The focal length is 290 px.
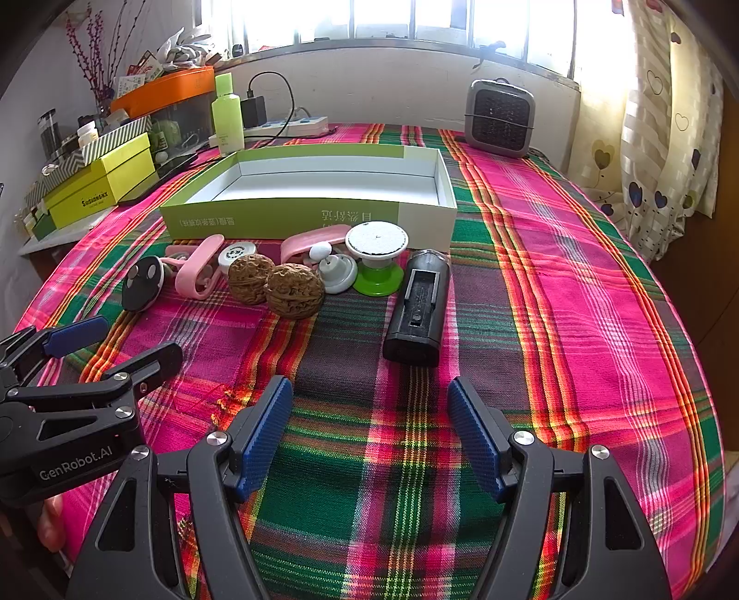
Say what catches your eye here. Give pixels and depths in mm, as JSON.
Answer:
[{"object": "black battery holder", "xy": [418, 309], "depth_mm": 130}]

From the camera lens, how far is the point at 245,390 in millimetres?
122

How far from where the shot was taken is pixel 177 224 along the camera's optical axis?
19.7 centimetres

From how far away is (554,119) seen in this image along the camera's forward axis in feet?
1.57

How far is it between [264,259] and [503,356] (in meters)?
0.14

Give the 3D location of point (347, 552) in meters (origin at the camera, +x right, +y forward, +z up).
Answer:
(-0.007, 0.075, -0.088)

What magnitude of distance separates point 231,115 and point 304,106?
11.50 inches

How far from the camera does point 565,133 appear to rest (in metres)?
0.49

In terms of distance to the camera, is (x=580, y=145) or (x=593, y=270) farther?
(x=580, y=145)

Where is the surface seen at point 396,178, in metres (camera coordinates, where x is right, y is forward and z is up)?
(0.031, 0.278, 0.139)

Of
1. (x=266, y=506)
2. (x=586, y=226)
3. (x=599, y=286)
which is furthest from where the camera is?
(x=586, y=226)

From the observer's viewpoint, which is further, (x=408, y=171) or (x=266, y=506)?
(x=408, y=171)

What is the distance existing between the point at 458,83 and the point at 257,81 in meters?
0.50

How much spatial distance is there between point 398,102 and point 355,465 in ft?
2.33

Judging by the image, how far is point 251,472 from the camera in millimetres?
66

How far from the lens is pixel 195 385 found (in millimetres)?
121

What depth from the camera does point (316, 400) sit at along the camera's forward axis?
0.392 feet

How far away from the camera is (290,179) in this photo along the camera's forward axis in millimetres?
283
